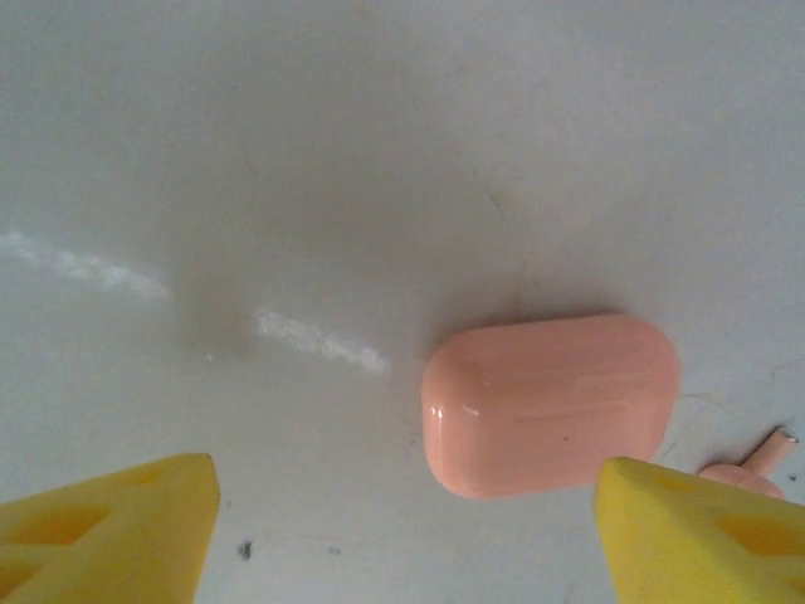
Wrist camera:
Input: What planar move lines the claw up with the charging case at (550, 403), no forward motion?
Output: The move is 31 millimeters to the right and 4 millimeters up.
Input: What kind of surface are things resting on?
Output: They are on a smooth, pale grey surface with a few dark specks and a streak of reflected light.
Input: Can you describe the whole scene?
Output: A shiny, closed pink case with rounded corners sits to the right of centre on a plain light grey surface. Two yellow gripper fingers reach in from the bottom corners, and the right one partly covers a small pink item with a stem. A broken streak of reflected light crosses the left side, and the rest of the surface is mostly empty.
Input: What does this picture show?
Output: It shows a glossy pink rounded case, which looks like an earbud case, with a small matching pink earbud-like item partly hidden behind a yellow gripper finger.
